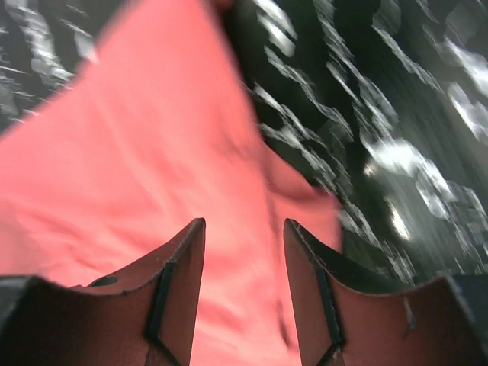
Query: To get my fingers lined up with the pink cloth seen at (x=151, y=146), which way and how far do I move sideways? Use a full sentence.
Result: The lateral move that lines the hand up with the pink cloth is 76 millimetres left.
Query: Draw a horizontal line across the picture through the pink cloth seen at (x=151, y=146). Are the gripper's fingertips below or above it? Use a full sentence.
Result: The gripper's fingertips appear below the pink cloth seen at (x=151, y=146) in the picture.
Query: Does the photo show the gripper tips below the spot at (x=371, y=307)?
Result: No.
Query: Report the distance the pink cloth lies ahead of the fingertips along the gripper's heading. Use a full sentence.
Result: The forward distance from the fingertips along the approach axis to the pink cloth is 101 millimetres.
